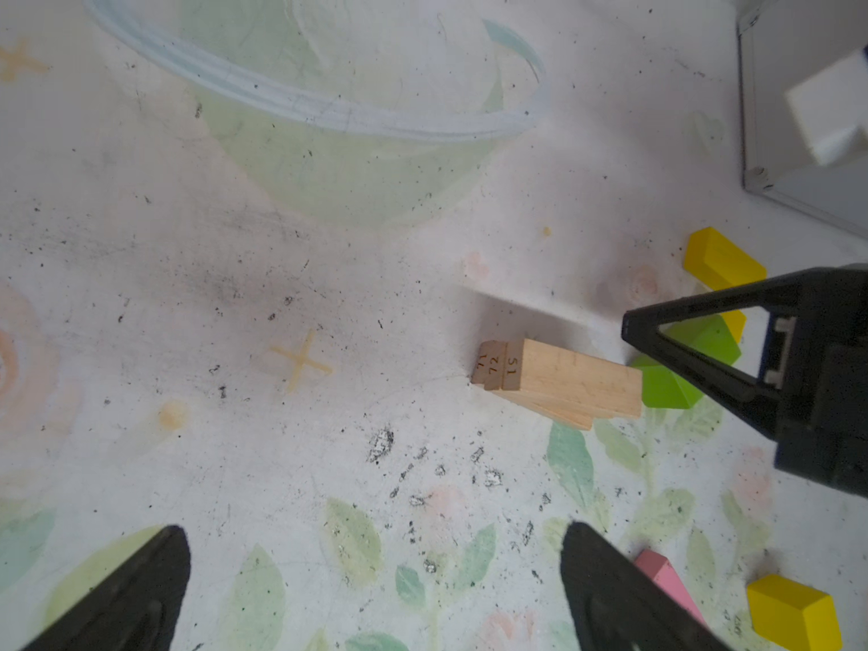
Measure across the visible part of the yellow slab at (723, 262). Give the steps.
Physical size ≈ 3.4 cm
Edge pixels: (706, 285), (736, 246)
Apparent size = √((736 - 706)² + (285 - 246)²) = 49 px
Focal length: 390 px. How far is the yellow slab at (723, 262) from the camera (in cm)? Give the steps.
Distance = focal length × physical size / apparent size = 390 × 3.4 / 49 = 27.1 cm
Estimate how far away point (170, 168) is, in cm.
19.3
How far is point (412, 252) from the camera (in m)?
0.225
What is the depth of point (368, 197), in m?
0.222
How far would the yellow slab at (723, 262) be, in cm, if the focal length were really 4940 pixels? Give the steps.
Distance = focal length × physical size / apparent size = 4940 × 3.4 / 49 = 342.8 cm
